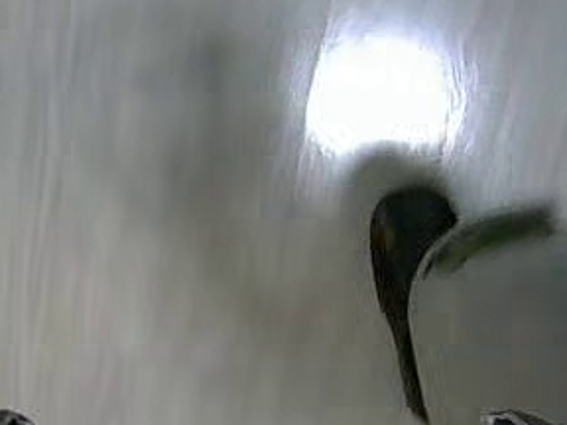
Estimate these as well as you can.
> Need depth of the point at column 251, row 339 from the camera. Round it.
Approximately 62 centimeters.
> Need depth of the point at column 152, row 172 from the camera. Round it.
Approximately 61 centimeters.
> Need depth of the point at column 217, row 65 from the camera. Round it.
Approximately 60 centimeters.
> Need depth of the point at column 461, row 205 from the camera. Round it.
Approximately 61 centimeters.
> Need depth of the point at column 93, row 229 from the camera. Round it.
Approximately 61 centimeters.
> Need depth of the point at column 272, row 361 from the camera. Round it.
Approximately 62 centimeters.
